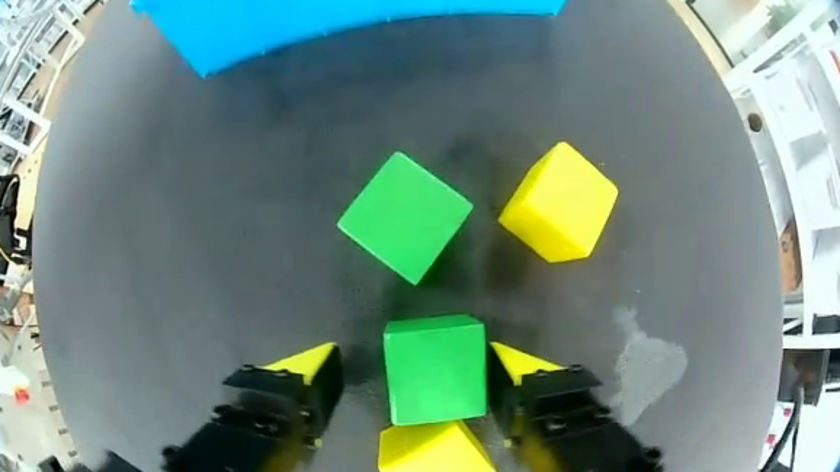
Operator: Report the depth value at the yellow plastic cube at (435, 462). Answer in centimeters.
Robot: 7.3 centimeters, roughly.
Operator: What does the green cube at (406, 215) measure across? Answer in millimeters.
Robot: About 28 millimeters.
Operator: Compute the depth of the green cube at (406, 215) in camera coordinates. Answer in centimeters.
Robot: Its depth is about 8.7 centimeters.
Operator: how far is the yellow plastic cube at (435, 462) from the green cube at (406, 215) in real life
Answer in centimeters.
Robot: I'd say 7.4 centimeters.
